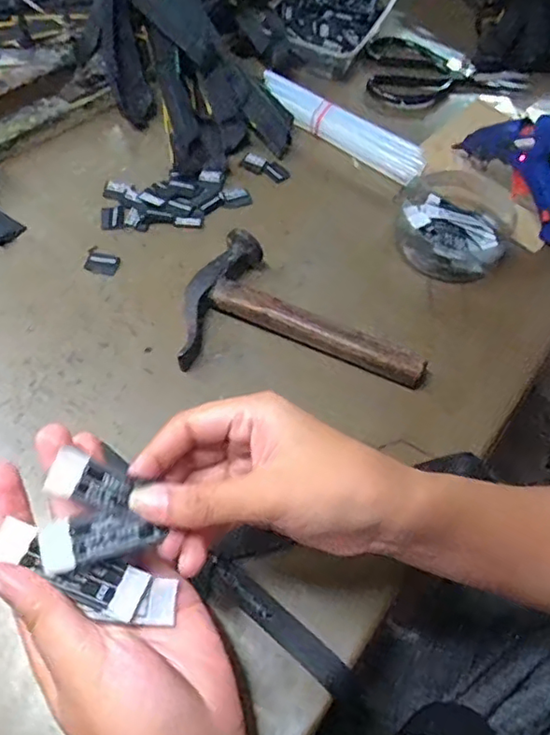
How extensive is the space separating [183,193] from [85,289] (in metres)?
0.130

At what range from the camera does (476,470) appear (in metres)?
0.400

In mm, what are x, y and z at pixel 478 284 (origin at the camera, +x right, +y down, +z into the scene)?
(172, -70, 485)

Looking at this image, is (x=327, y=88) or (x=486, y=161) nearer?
(x=486, y=161)

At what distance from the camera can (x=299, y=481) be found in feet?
0.828

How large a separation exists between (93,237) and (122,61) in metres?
0.212

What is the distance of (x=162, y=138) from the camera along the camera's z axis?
56.8cm

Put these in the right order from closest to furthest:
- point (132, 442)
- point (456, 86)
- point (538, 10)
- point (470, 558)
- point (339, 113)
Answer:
point (470, 558) < point (132, 442) < point (339, 113) < point (456, 86) < point (538, 10)

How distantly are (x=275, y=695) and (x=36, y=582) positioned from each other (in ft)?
0.533

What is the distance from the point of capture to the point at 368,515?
0.841 ft

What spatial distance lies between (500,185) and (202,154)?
28.1 cm

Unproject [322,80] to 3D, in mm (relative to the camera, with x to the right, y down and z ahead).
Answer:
(53, -316, 645)

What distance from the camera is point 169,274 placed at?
485 millimetres

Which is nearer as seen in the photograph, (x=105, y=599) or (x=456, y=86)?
(x=105, y=599)

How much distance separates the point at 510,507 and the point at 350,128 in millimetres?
403

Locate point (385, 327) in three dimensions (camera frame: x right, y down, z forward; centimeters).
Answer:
(9.1, -3.3, 47.9)

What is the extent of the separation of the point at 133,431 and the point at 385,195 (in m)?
0.327

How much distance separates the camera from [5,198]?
515 mm

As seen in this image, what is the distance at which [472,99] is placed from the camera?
63.3 centimetres

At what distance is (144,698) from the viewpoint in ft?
0.738

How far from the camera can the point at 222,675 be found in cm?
25.8

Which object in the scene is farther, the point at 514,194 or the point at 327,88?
the point at 327,88

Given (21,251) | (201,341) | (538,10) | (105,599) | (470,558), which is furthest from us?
(538,10)
